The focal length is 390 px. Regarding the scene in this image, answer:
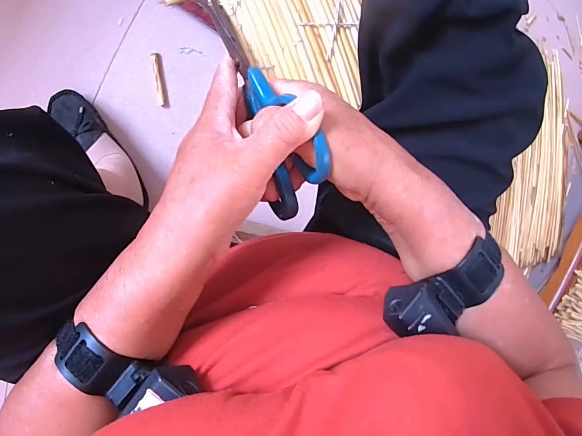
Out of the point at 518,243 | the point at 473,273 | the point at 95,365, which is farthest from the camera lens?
the point at 518,243

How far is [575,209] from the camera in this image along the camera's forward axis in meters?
1.09

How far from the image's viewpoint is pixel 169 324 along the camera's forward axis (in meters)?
0.22

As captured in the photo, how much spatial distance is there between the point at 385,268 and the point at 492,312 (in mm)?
103

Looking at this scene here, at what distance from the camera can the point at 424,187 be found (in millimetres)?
234

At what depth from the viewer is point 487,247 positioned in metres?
0.24

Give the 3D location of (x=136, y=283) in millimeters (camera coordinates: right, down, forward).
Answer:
(-83, 35, 196)

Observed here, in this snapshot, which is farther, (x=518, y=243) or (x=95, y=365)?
(x=518, y=243)

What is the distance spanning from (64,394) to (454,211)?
272mm

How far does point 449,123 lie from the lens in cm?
29.0

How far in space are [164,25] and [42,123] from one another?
370mm

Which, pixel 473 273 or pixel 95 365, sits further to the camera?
pixel 473 273

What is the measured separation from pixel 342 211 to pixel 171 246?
198 millimetres

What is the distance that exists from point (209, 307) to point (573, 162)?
124.8 centimetres

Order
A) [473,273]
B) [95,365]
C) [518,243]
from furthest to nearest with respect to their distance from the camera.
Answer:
[518,243]
[473,273]
[95,365]

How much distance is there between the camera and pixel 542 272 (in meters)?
1.09

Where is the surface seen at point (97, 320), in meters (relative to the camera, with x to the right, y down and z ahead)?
(-0.109, 0.058, 0.197)

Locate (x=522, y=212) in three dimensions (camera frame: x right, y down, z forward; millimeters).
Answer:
(605, -26, 878)

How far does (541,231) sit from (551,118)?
320mm

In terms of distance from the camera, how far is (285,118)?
20.3 cm

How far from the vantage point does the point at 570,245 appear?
3.035 ft

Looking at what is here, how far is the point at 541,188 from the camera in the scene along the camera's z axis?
0.90 m
